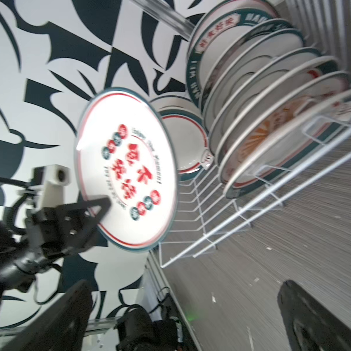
### Is the spot at pixel (135,150) farther from the camera than the spot at pixel (156,46), or is it the other way around? Use a full sentence.
In terms of distance to the camera, between the spot at pixel (135,150) and the spot at pixel (156,46) the larger belongs to the spot at pixel (156,46).

### The spot at pixel (2,51) is how far from the camera in m? Use a full sentence.
In this image, the depth of the spot at pixel (2,51) is roughly 0.526 m.

### Quick one: depth of the held plate at (128,170) in m? Use a full sentence.
Seen from the camera, the held plate at (128,170) lies at a depth of 0.272 m.

### What's the z-distance of the spot at pixel (148,25) from the camera in m? Use a full sentence.
From the lens, the spot at pixel (148,25) is about 0.619 m away.

### the spot at pixel (26,45) further from lens than the spot at pixel (62,206)
Yes.

### I'd like the distance from the camera to the spot at pixel (85,59). [m] Use a full sentence.
The z-distance from the camera to the spot at pixel (85,59) is 0.588 m.

